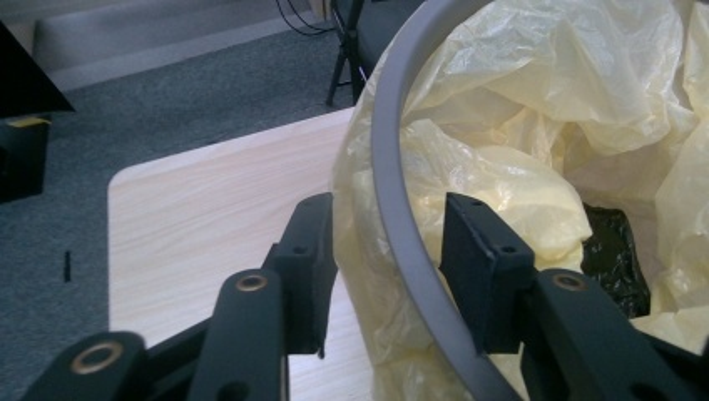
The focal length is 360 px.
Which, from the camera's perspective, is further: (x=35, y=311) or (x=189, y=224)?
(x=35, y=311)

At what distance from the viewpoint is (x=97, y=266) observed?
103.0 centimetres

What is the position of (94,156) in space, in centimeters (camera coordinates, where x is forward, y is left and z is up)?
(120.9, 87.5, 14.9)

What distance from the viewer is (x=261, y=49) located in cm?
143.0

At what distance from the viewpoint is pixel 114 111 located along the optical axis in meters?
1.296

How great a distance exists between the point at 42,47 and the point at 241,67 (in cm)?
81.1

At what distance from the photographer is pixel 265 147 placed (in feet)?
1.378

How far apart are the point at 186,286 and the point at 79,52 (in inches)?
61.72

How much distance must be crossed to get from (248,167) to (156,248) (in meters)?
0.124

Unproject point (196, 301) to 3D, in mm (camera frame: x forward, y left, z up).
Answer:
(338, 148, -94)

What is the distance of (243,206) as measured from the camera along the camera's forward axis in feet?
1.261

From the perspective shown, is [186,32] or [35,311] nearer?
[35,311]

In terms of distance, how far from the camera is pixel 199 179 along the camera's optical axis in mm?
400

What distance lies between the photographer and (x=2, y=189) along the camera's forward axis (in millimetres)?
1143

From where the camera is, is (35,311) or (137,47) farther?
(137,47)

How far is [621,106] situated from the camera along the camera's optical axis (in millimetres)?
152

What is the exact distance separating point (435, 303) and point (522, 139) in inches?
5.06
